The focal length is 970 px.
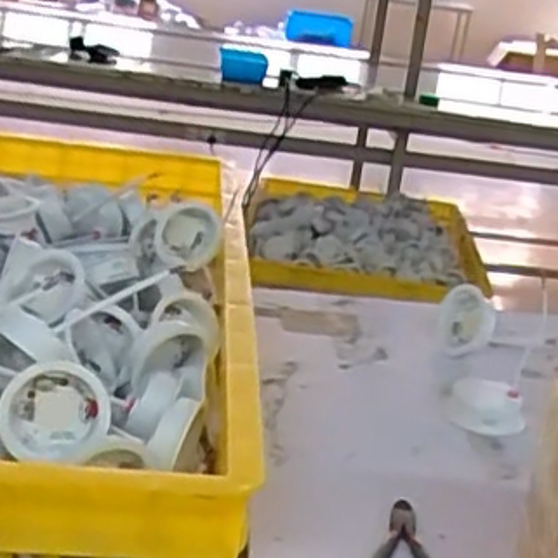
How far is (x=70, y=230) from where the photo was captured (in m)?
1.081

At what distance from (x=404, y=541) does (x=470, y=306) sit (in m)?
0.406

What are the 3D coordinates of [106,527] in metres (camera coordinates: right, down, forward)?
(-0.100, 0.145, 0.587)

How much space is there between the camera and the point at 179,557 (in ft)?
1.962

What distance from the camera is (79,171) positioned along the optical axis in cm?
135.4

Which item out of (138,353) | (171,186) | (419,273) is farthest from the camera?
(419,273)

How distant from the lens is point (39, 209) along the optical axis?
103.4 centimetres

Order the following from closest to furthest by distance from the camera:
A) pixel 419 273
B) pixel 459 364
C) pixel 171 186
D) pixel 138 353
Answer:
pixel 138 353
pixel 459 364
pixel 171 186
pixel 419 273

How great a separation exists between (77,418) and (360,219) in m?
2.312

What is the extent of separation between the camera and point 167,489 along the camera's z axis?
581 millimetres

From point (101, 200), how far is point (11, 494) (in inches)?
22.85

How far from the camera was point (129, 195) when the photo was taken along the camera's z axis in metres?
1.104

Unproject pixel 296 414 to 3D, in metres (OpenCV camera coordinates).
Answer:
(0.016, 0.118, 0.857)

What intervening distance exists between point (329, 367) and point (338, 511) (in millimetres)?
252

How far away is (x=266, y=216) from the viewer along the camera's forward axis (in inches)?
116.60

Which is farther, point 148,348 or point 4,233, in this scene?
point 4,233

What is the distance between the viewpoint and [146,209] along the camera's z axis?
1.084 metres

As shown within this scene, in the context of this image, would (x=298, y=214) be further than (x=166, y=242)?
Yes

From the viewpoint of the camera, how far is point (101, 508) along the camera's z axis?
586 mm

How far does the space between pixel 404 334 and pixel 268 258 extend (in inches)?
64.13

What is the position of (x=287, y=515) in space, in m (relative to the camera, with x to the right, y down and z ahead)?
(0.007, 0.165, 0.695)

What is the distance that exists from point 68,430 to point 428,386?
0.371m

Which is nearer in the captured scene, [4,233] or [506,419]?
[506,419]
